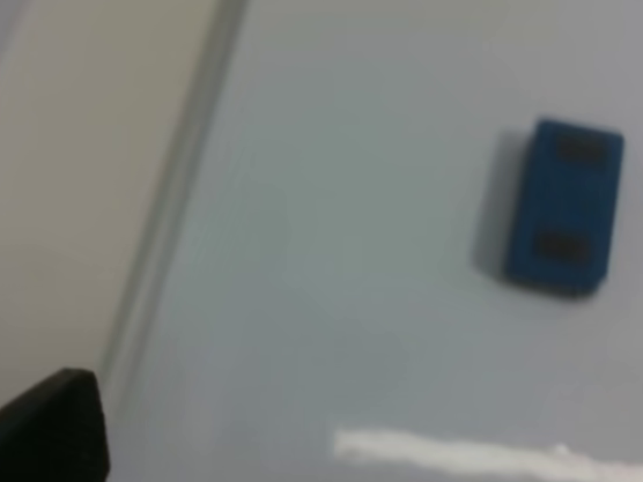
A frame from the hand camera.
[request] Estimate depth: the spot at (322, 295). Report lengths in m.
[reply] ~0.428 m
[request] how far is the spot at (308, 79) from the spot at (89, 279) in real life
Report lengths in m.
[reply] ~0.195 m
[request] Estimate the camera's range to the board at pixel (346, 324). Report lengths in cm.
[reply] ~42.0 cm
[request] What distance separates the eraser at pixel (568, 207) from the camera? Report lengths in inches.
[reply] ~16.4 in
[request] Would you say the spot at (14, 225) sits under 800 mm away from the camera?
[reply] Yes
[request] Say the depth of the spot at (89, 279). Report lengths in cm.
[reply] ~44.3 cm
